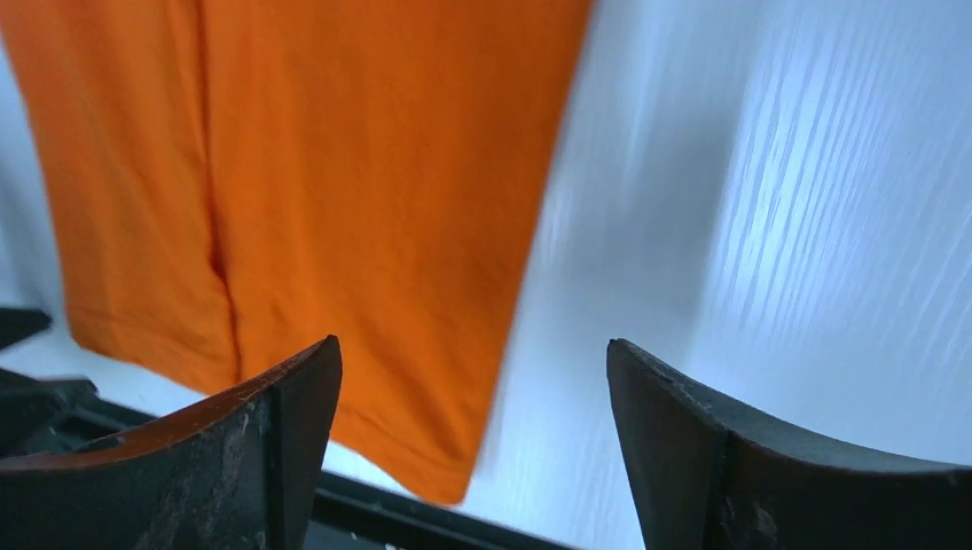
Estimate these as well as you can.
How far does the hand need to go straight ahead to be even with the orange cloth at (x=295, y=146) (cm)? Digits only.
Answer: 7.5
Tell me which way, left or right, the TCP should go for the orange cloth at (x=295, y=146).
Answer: left
